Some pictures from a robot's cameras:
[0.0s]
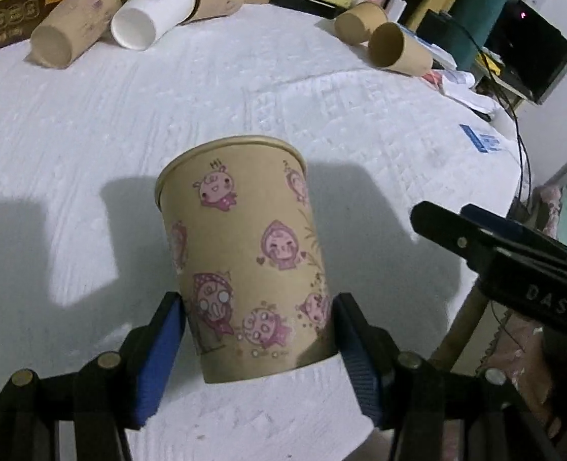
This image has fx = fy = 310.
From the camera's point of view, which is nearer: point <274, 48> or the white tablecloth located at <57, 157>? It's the white tablecloth located at <57, 157>.
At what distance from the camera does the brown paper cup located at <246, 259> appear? I'd estimate 0.101 meters.
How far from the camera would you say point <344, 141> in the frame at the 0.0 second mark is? Its depth is about 0.270 meters.
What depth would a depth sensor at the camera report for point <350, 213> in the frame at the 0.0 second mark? It's roughly 0.227 meters from the lens.
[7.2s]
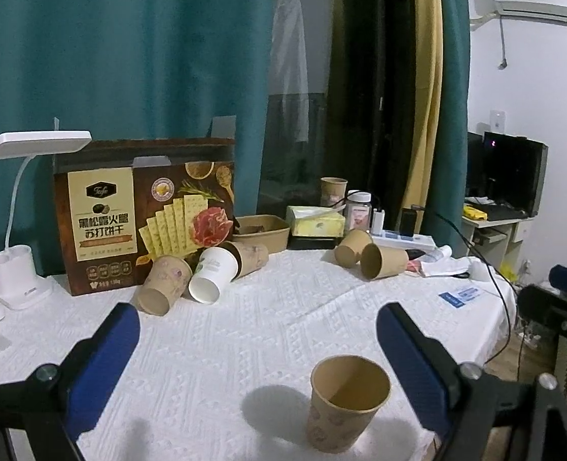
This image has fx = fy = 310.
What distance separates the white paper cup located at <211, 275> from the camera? About 0.485 meters.
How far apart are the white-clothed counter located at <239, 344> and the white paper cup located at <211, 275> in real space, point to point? It comes to 0.128 meters.
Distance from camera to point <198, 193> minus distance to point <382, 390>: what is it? Around 0.299 meters deeper.
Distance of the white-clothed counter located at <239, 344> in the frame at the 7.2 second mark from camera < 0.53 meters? yes
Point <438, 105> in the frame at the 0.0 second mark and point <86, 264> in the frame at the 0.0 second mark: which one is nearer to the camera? Point <86, 264> in the frame at the 0.0 second mark, it seems.
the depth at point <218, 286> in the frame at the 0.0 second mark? 0.100 meters from the camera.
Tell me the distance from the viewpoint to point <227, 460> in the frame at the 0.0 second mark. Approximately 0.120 meters.
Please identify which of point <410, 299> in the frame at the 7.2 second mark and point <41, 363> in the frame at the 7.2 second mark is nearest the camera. That's point <41, 363> in the frame at the 7.2 second mark.
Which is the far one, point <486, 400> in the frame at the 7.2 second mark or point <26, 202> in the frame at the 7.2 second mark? Point <26, 202> in the frame at the 7.2 second mark is the more distant one.
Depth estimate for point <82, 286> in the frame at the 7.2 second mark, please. Roughly 0.447 meters.
